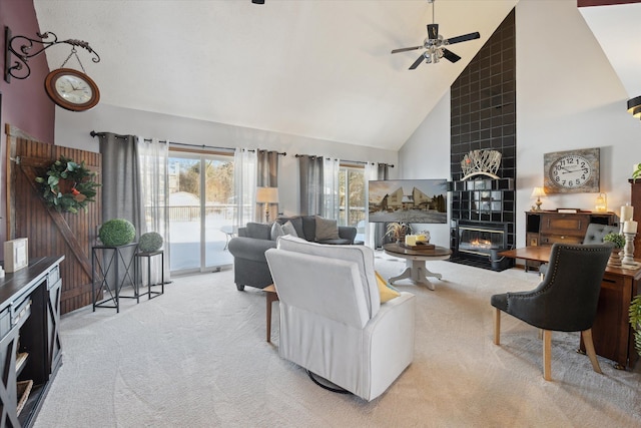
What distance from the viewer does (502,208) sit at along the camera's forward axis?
5801 millimetres

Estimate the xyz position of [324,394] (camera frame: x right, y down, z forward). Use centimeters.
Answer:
(2, 116, 197)

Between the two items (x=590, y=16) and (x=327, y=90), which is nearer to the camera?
(x=590, y=16)

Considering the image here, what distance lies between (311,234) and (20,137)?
3.93 m

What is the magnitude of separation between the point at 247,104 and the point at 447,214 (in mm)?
4491

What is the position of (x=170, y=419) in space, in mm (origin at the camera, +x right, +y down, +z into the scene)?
(-849, 1164, 1741)

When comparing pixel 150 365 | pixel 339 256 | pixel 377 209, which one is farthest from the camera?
pixel 377 209

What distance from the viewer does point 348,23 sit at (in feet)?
14.5

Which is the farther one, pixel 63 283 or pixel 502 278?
pixel 502 278

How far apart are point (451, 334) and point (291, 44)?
4.17m

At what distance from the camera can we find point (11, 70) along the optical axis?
2.56 meters

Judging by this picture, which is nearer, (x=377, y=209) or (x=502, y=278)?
(x=502, y=278)

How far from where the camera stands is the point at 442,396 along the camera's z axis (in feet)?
6.39

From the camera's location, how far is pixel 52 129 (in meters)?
3.81

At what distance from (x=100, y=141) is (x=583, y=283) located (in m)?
5.33

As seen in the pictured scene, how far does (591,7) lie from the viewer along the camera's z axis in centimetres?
275

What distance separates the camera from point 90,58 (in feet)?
12.4

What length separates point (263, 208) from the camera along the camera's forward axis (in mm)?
5547

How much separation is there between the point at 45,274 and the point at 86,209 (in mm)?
1631

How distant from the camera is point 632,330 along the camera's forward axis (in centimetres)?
225

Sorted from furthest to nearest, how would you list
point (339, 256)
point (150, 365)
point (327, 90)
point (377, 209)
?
point (377, 209) > point (327, 90) > point (150, 365) > point (339, 256)

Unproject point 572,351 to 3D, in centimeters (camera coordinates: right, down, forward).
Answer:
(206, 112, 252)

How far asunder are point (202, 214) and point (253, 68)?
2.43 meters
